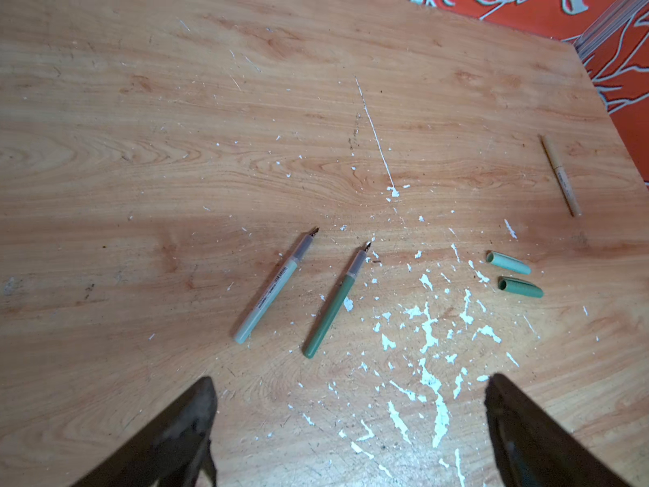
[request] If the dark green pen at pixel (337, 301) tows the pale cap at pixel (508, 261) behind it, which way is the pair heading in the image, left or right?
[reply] Left
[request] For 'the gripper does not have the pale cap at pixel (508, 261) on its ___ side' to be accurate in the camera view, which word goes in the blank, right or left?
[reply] Left
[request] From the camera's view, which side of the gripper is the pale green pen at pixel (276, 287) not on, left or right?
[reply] Right
